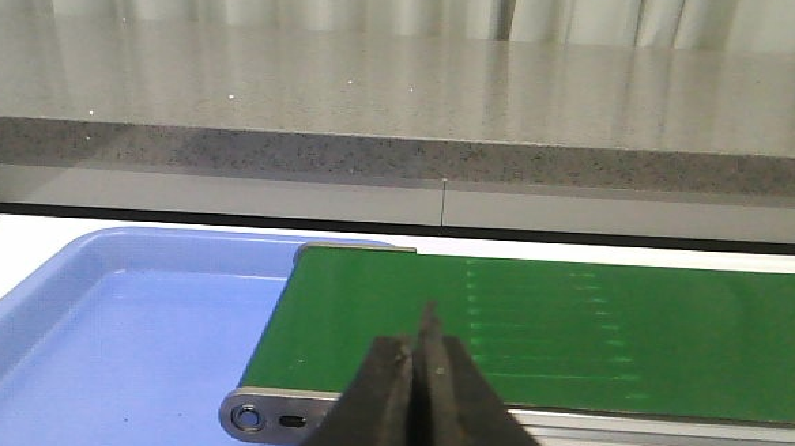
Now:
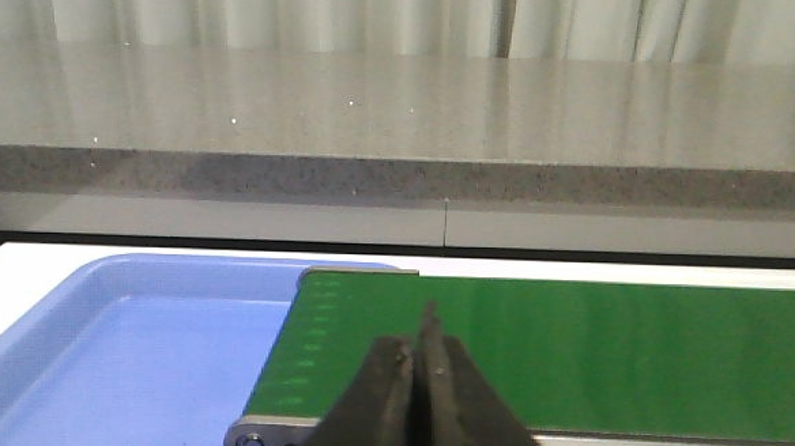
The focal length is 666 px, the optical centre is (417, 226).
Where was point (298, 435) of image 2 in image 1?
[294, 407]
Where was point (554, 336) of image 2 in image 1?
[551, 314]
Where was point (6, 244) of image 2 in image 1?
[0, 215]
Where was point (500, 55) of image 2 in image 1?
[500, 38]
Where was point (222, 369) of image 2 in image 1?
[217, 343]
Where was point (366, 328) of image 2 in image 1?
[363, 303]
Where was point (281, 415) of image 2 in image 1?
[276, 386]
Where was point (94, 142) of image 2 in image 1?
[90, 115]
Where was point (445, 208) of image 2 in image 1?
[444, 188]
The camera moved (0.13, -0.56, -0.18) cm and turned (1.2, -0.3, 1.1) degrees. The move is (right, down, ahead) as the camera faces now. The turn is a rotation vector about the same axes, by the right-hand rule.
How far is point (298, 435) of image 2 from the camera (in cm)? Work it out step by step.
Match in image 1: (294, 407)
Lens distortion: small
Corrected for the turn = (294, 407) rotated by (-1.2, 0.3, -1.1) degrees = (301, 424)
Shift in y = 424 - 435 = -11 px
Pixels from centre = 424 - 226 = 198 px
Depth = (focal length * move down - pixels from centre * move ahead) / shift = (666 * (-0.56) - 198 * (-0.18)) / (-11) = (-372.96 - (-35.64)) / (-11) = -337.32 / (-11) = 30.7 cm
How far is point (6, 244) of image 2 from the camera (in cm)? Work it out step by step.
Match in image 1: (0, 215)
Lens distortion: small
Corrected for the turn = (0, 215) rotated by (-1.2, 0.3, -1.1) degrees = (5, 237)
Shift in y = 237 - 244 = -7 px, too small to triangulate
Depth ~ 63.8 cm
